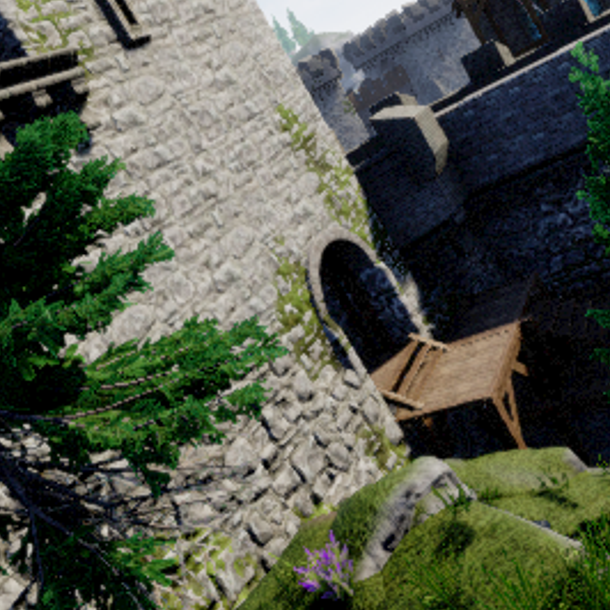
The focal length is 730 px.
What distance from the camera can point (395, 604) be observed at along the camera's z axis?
27.6 feet

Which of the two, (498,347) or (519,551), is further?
(498,347)

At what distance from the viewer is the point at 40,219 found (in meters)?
5.94

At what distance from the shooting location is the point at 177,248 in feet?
45.1

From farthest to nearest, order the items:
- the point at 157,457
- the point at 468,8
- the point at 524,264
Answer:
the point at 468,8 > the point at 524,264 > the point at 157,457

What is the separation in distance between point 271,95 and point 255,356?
42.8 ft

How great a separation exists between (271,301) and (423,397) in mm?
4546

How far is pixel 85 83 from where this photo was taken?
13.2m

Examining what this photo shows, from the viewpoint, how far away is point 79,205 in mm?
5885

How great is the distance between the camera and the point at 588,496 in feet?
43.7

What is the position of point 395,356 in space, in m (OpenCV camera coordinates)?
(2.37, 1.23, 19.01)

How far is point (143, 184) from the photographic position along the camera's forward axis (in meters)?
13.5

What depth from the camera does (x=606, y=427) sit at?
18.1 meters

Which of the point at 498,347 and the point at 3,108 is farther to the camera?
the point at 498,347

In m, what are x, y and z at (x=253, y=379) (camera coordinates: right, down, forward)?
(-0.91, 1.29, 13.88)

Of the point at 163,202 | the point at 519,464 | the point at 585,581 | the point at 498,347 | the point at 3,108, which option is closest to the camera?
the point at 585,581

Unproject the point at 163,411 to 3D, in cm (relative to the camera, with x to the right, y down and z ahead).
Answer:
(-103, 75, 565)

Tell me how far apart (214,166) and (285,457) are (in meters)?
6.06

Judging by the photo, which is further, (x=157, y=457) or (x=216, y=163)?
(x=216, y=163)

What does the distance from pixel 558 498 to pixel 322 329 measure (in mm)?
5938

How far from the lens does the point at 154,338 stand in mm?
12742

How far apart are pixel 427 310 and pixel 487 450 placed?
3960 millimetres

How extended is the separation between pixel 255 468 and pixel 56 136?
8.15 m
